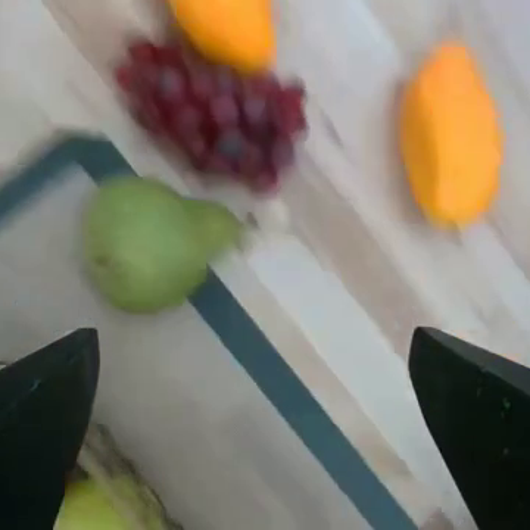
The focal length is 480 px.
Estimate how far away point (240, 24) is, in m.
0.276
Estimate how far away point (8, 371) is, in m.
0.081
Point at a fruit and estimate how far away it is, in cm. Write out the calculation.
Position in the image: (449, 131)
Endpoints: (430, 54), (469, 221)
Size in the image = √((469 − 430)² + (221 − 54)²) = 171 px
Actual size ≈ 10.6 cm
Distance from the camera = focal length × actual size ÷ size in the image = 480 × 10.6 ÷ 171 = 29.8 cm
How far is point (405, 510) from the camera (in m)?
0.342
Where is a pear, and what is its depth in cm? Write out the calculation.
Position in the image: (155, 233)
Endpoints: (83, 224), (206, 269)
Size in the image = √((206 − 83)² + (269 − 224)²) = 131 px
Actual size ≈ 7.8 cm
Distance from the camera = focal length × actual size ÷ size in the image = 480 × 7.8 ÷ 131 = 28.6 cm
